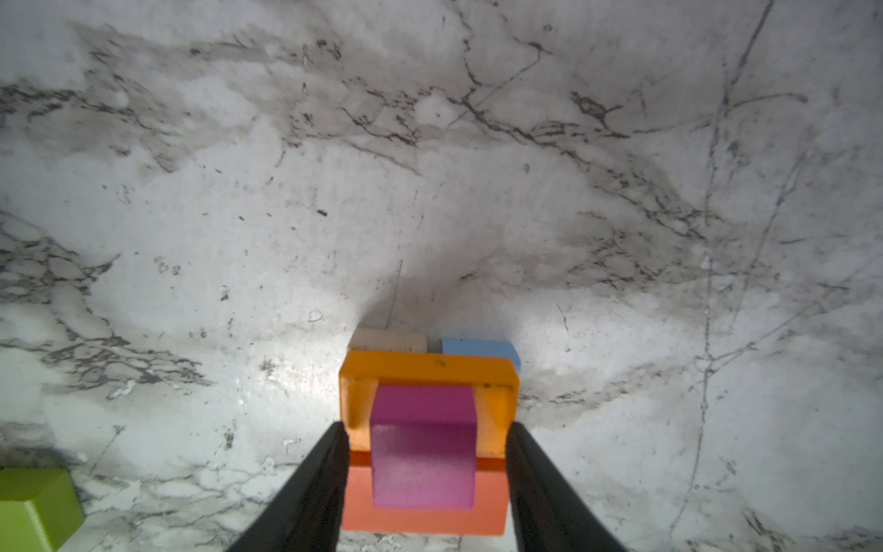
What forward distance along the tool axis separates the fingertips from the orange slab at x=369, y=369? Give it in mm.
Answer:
Looks like 14 mm.
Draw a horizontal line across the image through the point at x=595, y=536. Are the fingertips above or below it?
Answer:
In the image, the fingertips are above the point at x=595, y=536.
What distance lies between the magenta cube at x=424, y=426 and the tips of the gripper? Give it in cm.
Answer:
The fingertips are 1.6 cm from the magenta cube at x=424, y=426.
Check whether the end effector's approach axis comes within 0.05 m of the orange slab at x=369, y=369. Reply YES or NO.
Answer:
YES.
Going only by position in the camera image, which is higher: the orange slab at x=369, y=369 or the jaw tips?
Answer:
In the camera image, the orange slab at x=369, y=369 appears higher than the jaw tips.
